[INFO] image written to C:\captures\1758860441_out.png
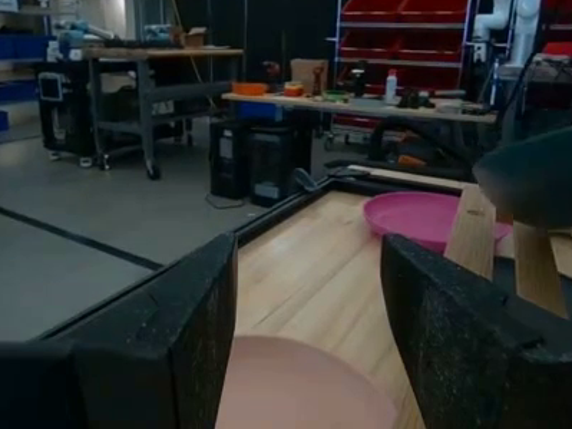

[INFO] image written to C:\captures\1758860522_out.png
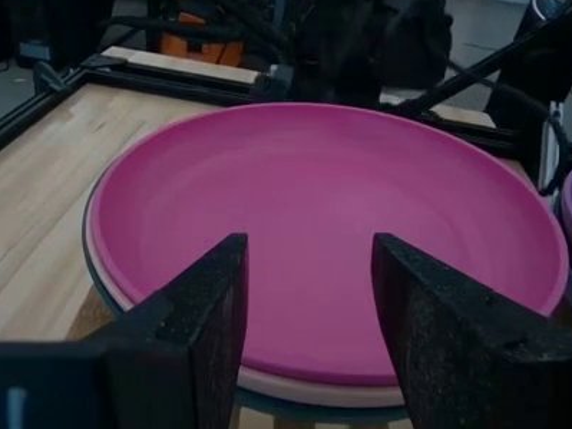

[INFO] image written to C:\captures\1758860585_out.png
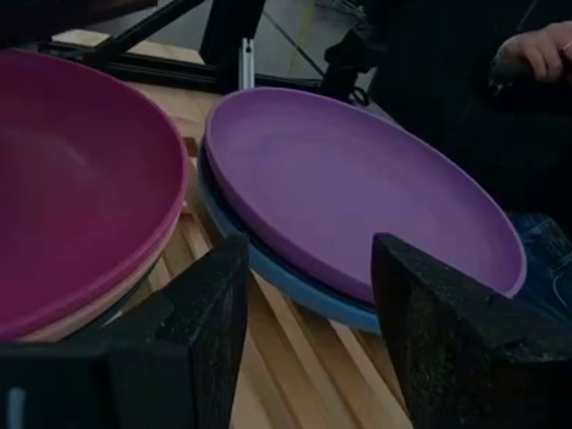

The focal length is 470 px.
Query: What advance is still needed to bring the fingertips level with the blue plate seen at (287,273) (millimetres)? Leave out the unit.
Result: 71
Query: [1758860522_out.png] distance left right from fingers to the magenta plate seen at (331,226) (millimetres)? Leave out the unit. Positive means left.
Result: -18
